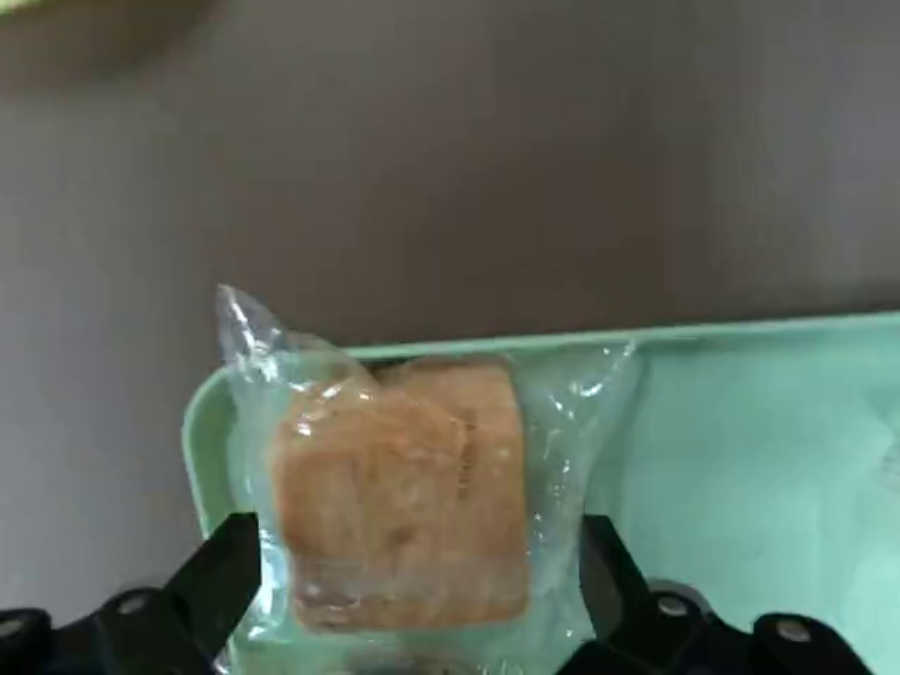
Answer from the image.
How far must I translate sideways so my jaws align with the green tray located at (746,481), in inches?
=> right: 4.6 inches
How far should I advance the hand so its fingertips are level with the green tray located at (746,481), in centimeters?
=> about 4.8 centimeters
